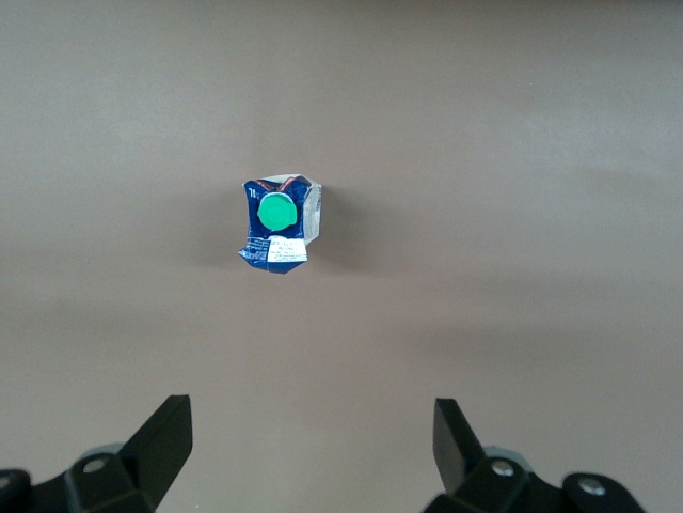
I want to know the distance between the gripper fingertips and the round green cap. ~235 mm.
